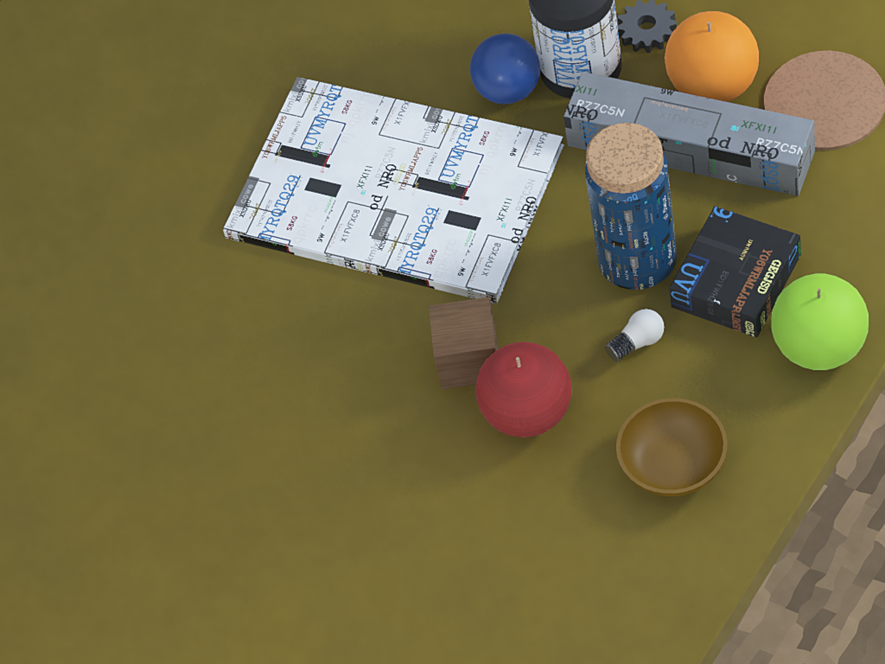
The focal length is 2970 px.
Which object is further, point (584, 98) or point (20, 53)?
point (20, 53)

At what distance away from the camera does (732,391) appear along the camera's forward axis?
223.4cm

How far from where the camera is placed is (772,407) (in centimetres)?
222.2

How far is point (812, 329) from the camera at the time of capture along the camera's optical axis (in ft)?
7.17

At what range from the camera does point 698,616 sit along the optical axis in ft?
7.00

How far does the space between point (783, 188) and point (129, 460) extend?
55.0 centimetres

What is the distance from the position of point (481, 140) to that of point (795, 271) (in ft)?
0.91

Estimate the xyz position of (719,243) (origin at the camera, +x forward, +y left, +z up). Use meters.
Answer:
(2.275, -0.212, 0.068)

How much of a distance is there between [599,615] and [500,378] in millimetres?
190

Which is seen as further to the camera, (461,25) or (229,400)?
(461,25)

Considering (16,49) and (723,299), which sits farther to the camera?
(16,49)

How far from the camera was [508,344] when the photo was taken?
2.22 metres

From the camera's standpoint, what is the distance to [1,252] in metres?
2.39

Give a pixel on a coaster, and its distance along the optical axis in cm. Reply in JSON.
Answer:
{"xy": [829, 96], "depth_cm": 236.8}

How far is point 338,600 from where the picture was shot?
7.147 feet

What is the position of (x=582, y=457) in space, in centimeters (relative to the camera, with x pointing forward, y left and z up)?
(221.9, -10.5, -9.4)

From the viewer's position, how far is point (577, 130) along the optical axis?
2.35 metres

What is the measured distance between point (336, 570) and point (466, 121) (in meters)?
0.41
